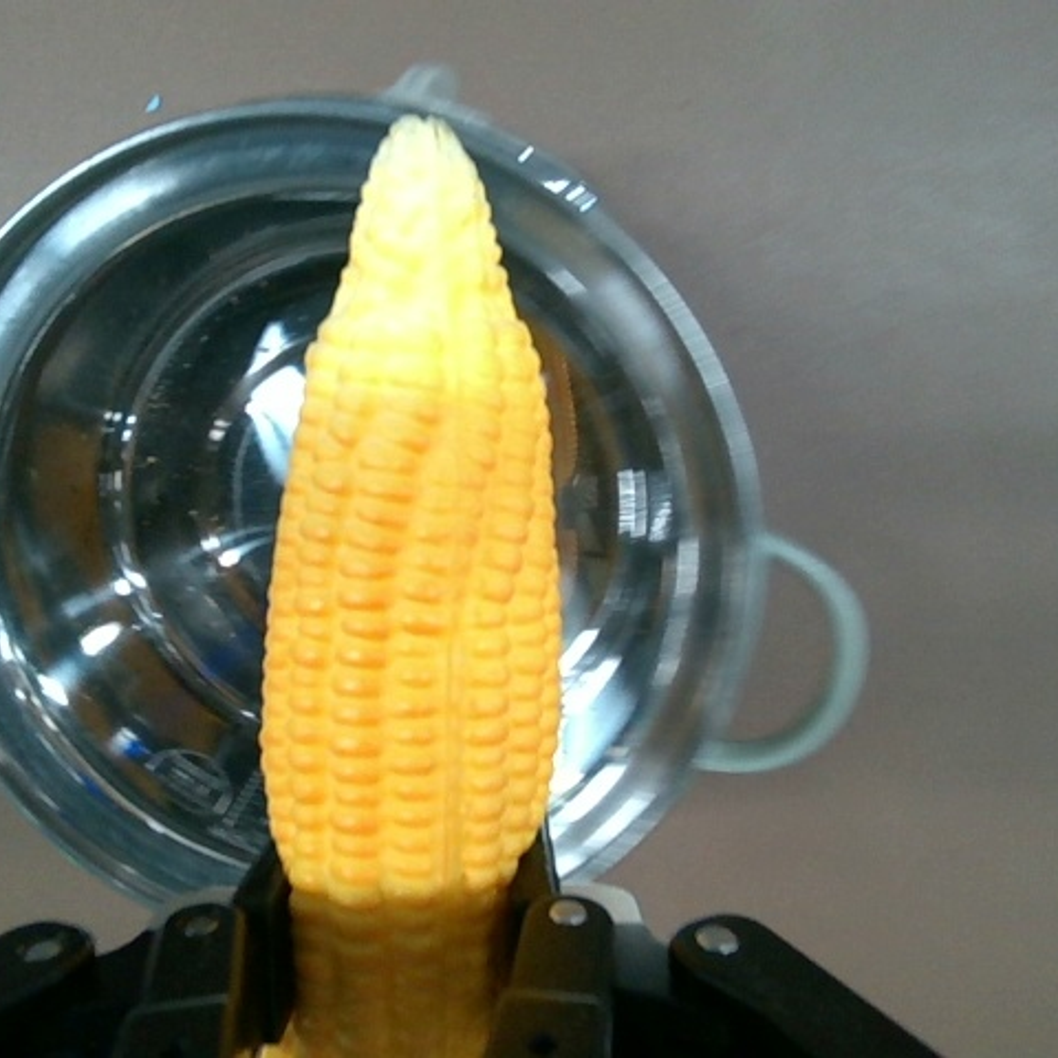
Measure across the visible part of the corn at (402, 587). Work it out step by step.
True size ≈ 4.4 cm
Endpoints: (270, 587), (558, 587)
Size in the image = 558 − 270 = 288 px
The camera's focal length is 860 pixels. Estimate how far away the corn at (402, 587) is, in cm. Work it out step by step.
Depth = focal length × true size / size in the image = 860 × 4.4 / 288 = 13.1 cm
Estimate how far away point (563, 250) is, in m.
0.199
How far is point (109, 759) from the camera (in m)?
0.251
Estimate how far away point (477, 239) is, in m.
0.128
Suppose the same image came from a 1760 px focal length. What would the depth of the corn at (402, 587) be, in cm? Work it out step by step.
Depth = focal length × true size / size in the image = 1760 × 4.4 / 288 = 26.9 cm
